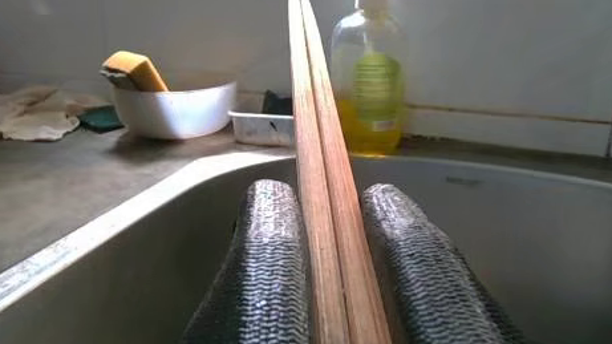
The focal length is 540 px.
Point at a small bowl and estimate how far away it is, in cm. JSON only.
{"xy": [194, 109], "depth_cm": 54.4}
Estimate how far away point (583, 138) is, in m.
0.50
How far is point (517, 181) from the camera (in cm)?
47.9
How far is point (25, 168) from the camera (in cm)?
50.1
